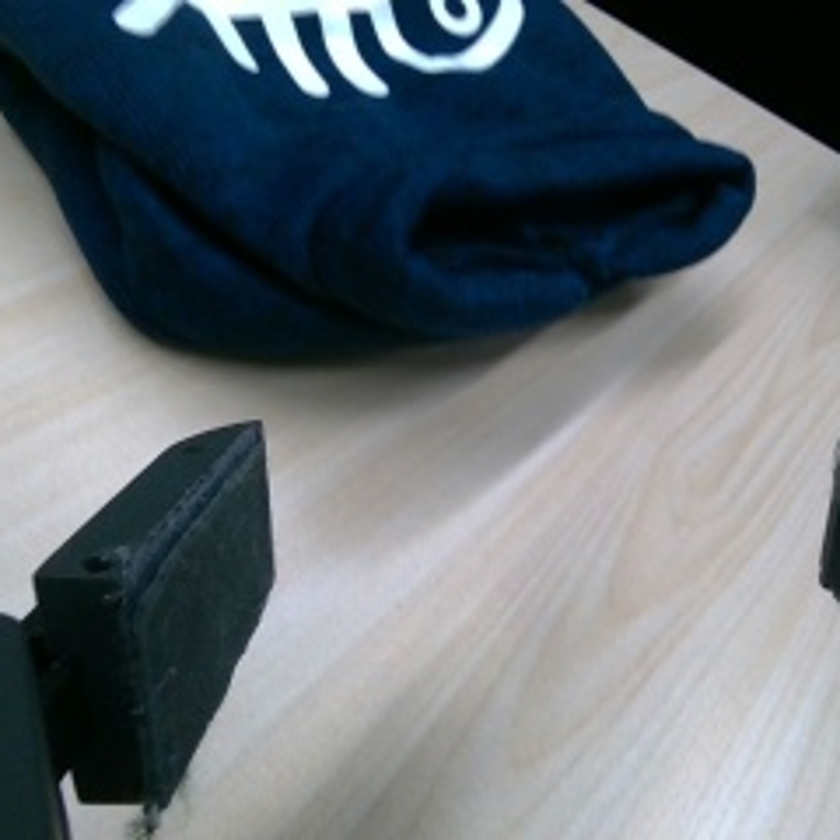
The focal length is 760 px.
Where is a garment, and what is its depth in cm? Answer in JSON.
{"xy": [390, 194], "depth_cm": 15.6}
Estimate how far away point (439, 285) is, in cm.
16.0
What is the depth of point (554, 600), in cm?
17.4
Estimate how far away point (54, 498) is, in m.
0.153
